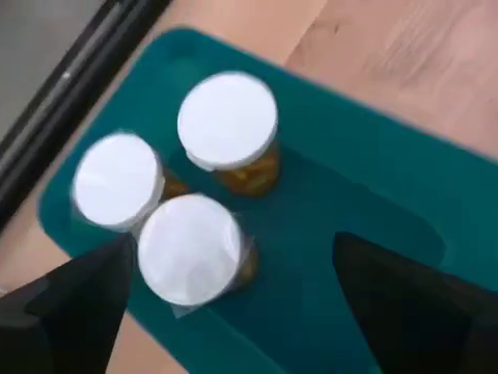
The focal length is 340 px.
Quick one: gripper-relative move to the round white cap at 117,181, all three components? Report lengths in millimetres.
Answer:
Left by 50 mm, then up by 7 mm, then forward by 48 mm
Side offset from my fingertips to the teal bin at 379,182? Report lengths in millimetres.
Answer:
Right by 81 mm
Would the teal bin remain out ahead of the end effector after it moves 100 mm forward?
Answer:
No
